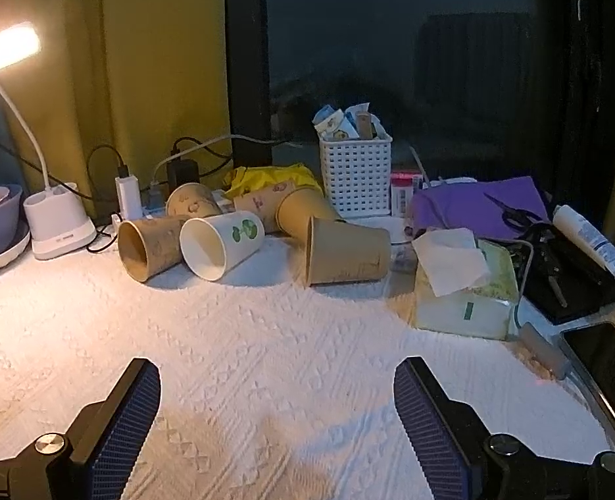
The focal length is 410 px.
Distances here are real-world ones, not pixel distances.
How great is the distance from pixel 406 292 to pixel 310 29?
485mm

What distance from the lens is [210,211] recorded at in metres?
0.50

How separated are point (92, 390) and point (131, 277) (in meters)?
0.19

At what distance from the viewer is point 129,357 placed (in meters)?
0.32

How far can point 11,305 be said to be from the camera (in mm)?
378

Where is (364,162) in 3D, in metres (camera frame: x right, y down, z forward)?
(0.082, -0.126, 0.571)

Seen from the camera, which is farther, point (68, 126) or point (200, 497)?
point (68, 126)

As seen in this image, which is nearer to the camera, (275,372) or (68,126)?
(275,372)

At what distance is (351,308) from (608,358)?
0.850 ft

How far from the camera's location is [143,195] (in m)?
0.56

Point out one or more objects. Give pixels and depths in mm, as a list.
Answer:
- brown cup (345, 252): 406 mm
- white basket (354, 172): 577 mm

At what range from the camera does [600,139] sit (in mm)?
876

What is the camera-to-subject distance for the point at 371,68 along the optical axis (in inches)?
27.91

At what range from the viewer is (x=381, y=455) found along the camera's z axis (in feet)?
0.78

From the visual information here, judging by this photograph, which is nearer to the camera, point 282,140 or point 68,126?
point 68,126

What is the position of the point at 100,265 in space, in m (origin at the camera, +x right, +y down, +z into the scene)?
(-0.264, 0.020, 0.472)

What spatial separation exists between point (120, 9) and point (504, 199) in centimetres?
61.5

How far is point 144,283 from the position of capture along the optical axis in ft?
1.43
